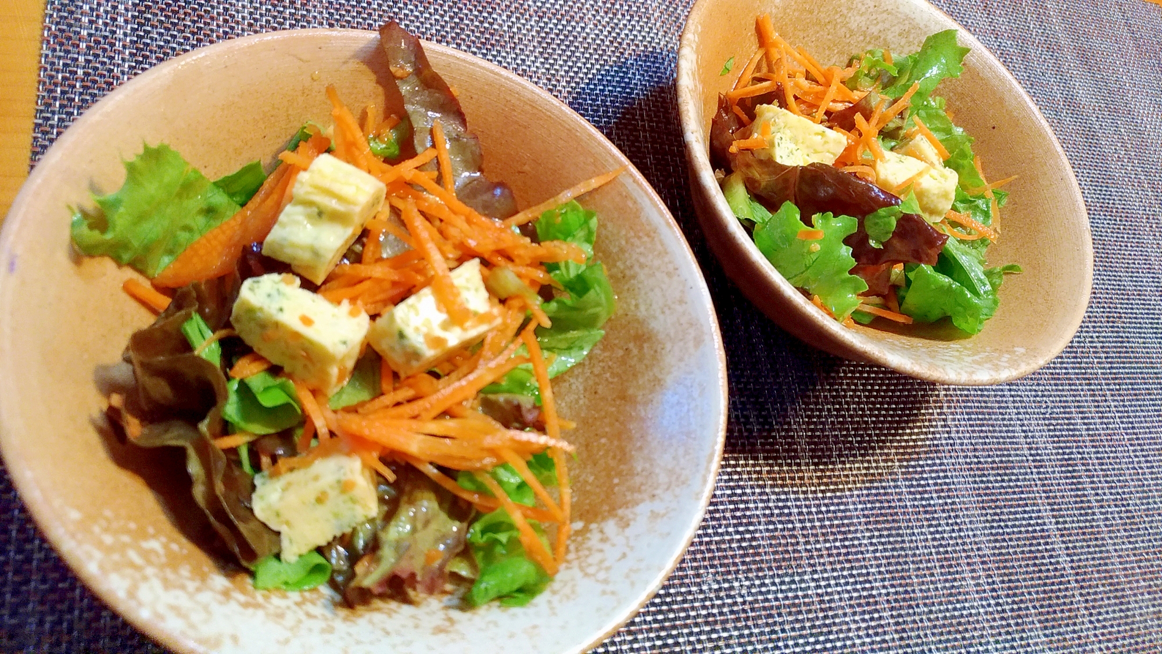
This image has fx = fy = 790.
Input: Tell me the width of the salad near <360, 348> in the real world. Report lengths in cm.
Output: 11.8 centimetres
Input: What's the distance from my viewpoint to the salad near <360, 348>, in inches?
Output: 6.8 inches
